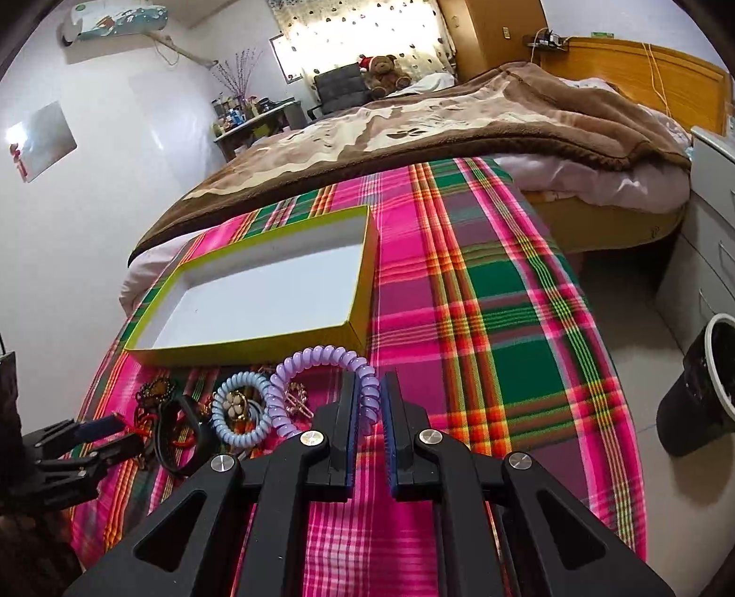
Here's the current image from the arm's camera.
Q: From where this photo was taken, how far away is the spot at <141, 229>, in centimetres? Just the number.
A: 132.5
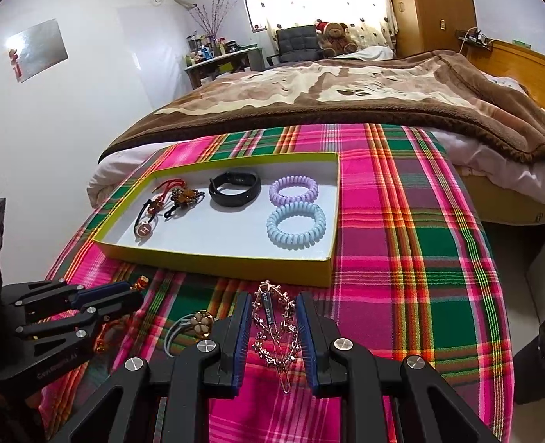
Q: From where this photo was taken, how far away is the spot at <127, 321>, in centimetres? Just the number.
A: 18.2
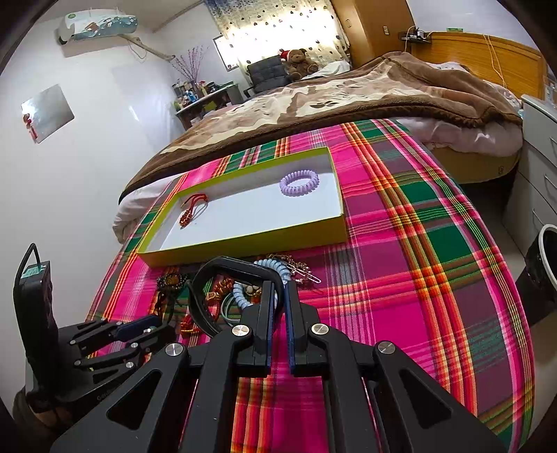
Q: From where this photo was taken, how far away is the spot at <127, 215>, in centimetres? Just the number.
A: 70.5
